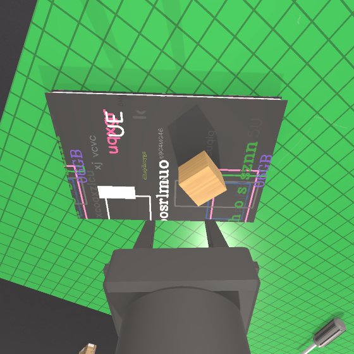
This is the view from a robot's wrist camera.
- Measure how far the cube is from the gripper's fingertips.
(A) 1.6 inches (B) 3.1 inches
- (A) 1.6 inches
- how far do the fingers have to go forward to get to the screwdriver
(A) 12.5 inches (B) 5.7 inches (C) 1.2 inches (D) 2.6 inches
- (D) 2.6 inches
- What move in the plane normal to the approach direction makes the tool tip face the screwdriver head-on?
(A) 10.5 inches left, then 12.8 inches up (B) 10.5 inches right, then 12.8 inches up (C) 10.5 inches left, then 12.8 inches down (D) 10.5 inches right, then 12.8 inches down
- (D) 10.5 inches right, then 12.8 inches down
